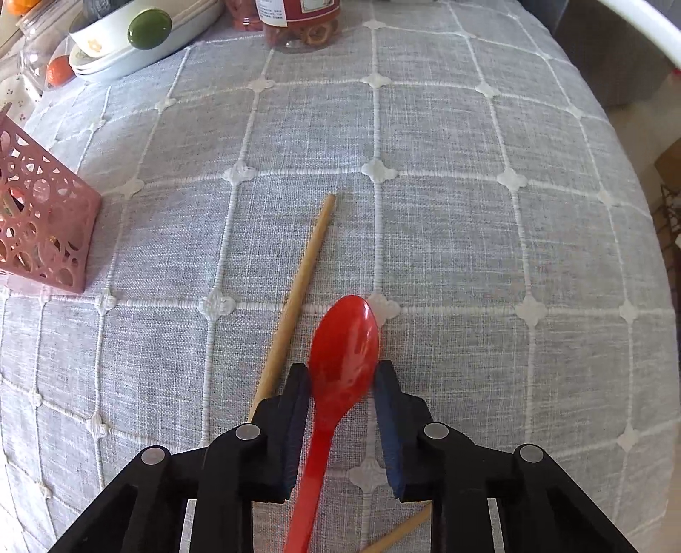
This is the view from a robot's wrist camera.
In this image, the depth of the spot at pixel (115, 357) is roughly 0.13 m.
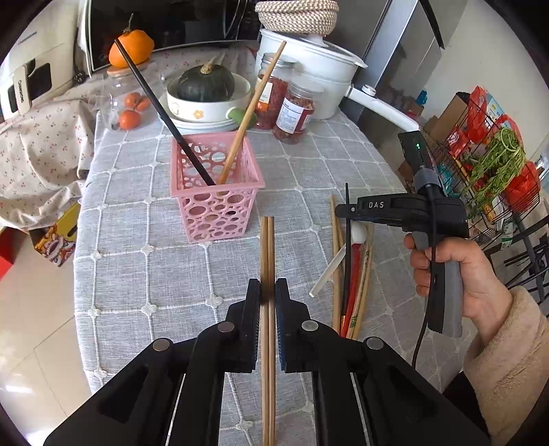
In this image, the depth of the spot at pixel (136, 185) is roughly 0.25 m.
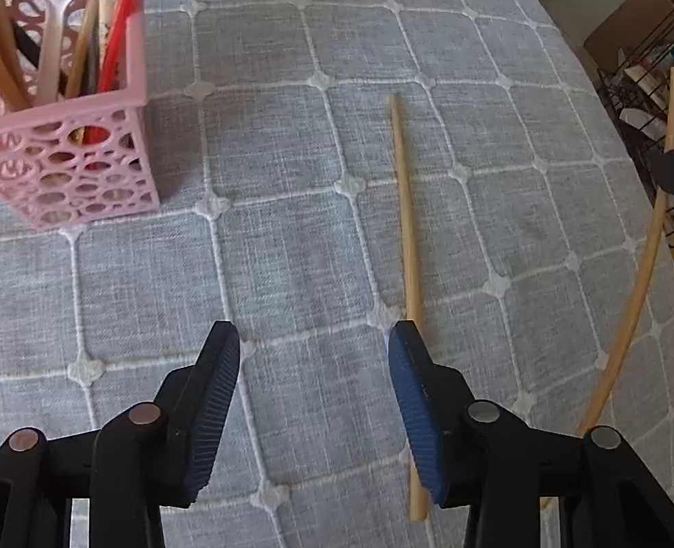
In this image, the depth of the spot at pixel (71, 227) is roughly 0.18 m.
